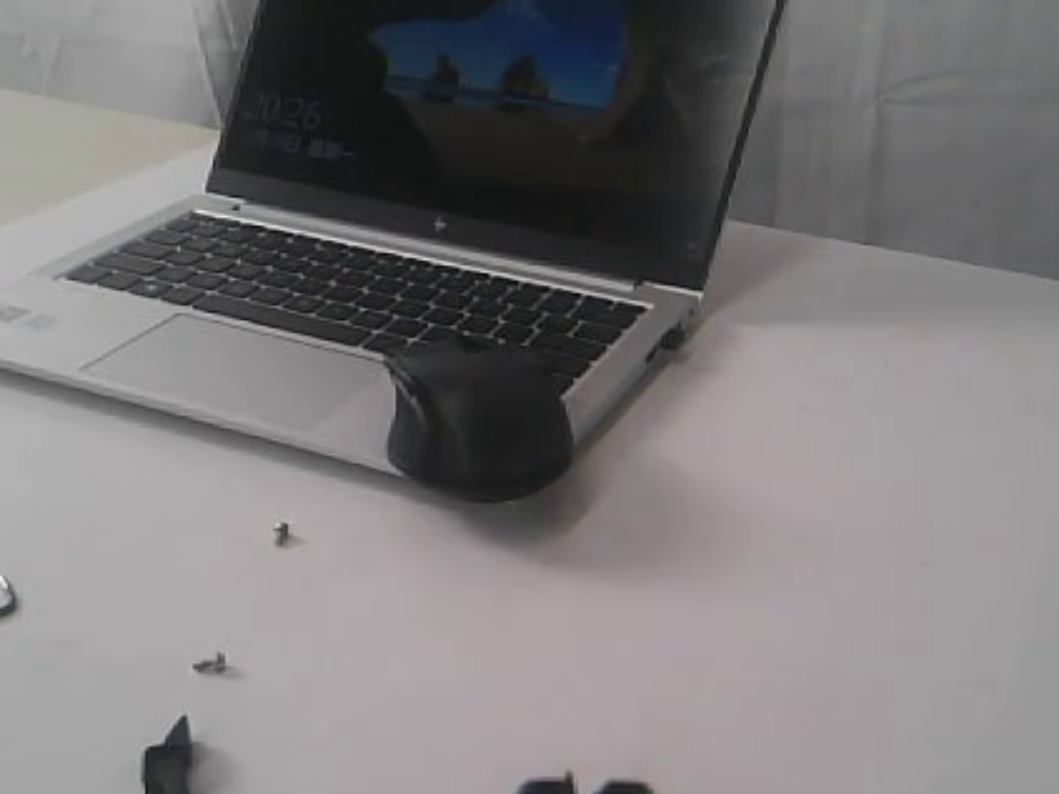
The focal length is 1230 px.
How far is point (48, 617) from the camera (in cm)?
40.3
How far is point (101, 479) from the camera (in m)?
0.475
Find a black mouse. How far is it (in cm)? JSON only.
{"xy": [479, 419], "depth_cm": 44.0}
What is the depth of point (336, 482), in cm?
47.9
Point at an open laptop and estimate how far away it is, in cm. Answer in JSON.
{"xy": [399, 271], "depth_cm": 61.8}
